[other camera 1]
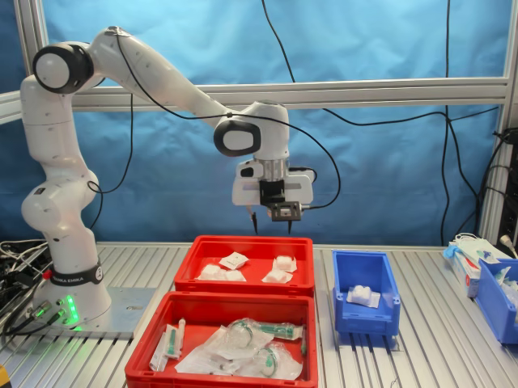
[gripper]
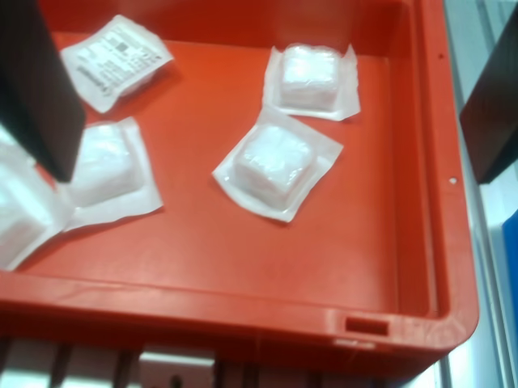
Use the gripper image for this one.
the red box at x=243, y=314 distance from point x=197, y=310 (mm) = 23
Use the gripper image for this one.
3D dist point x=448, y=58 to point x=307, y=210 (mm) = 145
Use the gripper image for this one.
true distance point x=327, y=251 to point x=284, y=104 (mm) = 135
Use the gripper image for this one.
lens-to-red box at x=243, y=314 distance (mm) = 249
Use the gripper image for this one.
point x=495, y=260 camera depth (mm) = 353
